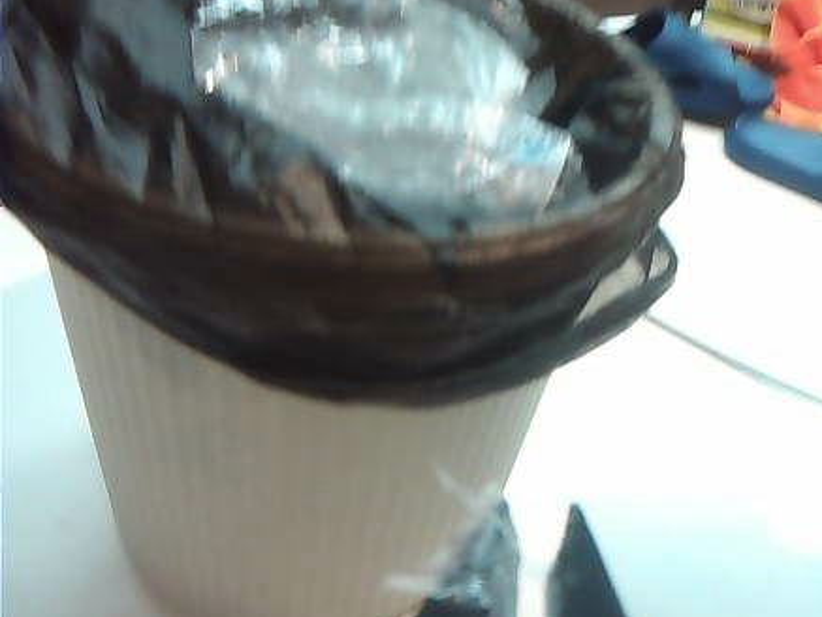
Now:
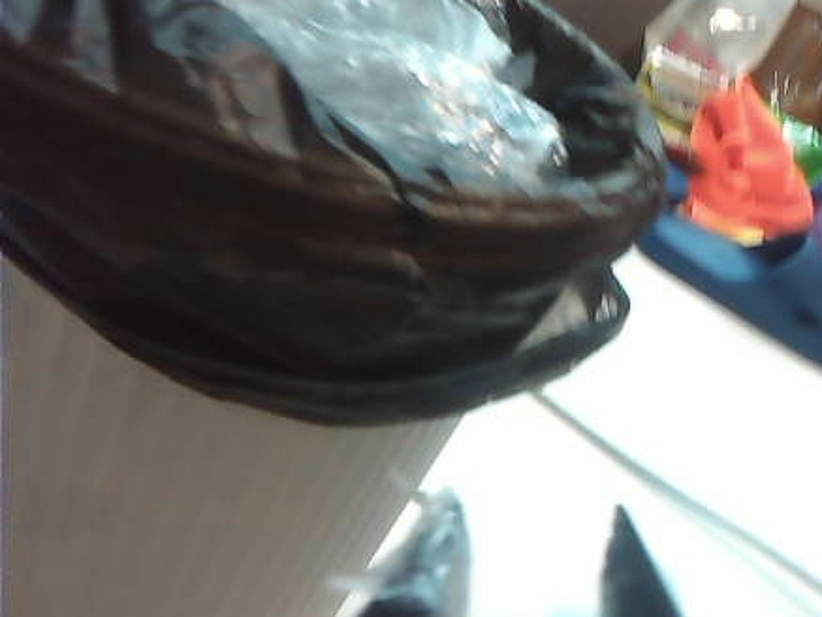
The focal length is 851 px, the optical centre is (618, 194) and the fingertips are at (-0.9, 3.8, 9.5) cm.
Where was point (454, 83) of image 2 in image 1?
[474, 131]
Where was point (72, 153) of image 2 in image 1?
[191, 267]
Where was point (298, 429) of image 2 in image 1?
[406, 413]
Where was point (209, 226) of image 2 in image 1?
[297, 301]
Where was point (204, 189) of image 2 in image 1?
[286, 277]
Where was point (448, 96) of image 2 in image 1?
[469, 145]
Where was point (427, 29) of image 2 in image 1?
[453, 76]
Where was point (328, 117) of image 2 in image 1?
[368, 201]
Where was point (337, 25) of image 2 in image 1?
[376, 93]
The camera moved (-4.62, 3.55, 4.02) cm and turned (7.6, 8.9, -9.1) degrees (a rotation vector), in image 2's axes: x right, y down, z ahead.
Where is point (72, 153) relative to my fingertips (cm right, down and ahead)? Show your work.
Same point in image 1: (191, 267)
Lens distortion: small
Corrected for the turn = (191, 267) rotated by (-7.6, -8.9, 9.1) degrees = (-15, 307)
Disparity in y = 307 - 153 = 154 px
Pixels from centre = 307 - 194 = 113 px
Depth = (focal length * move down - pixels from centre * move ahead) / disparity = (851 * 3.55 - 113 * 4.02) / 154 = (3021.05 - 454.26) / 154 = 2566.79 / 154 = 16.7 cm
Right of the camera = (x - centre x) * depth / focal length = (72 - 618) * 16.7 / 851 = -10.7 cm
Down from the camera = (y - centre y) * depth / focal length = (153 - 194) * 16.7 / 851 = -0.8 cm
Offset = (right, down, depth) - fingertips = (-10.7, -0.8, 16.7) - (-0.9, 3.8, 9.5) = (-9.8, -4.6, 7.2) cm
Would the fingertips close on that exact spot? no
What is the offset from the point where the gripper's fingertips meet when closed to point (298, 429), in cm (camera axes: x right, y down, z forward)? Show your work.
Same point in image 1: (406, 413)
Lens distortion: small
Corrected for the turn = (406, 413) rotated by (-7.6, -8.9, 9.1) degrees = (200, 503)
Disparity in x = 200 - 298 = -98 px
Pixels from centre = 200 - 618 = -418 px
Depth = (focal length * move right - pixels from centre * move ahead) / disparity = (851 * (-4.62) - (-418) * 4.02) / (-98) = (-3931.62 - (-1680.36)) / (-98) = -2251.26 / (-98) = 23.0 cm
Right of the camera = (x - centre x) * depth / focal length = (298 - 618) * 23.0 / 851 = -8.6 cm
Down from the camera = (y - centre y) * depth / focal length = (429 - 194) * 23.0 / 851 = 6.4 cm
Offset = (right, down, depth) - fingertips = (-8.6, 6.4, 23.0) - (-0.9, 3.8, 9.5) = (-7.7, 2.6, 13.5) cm
Would the fingertips close on that exact spot? no
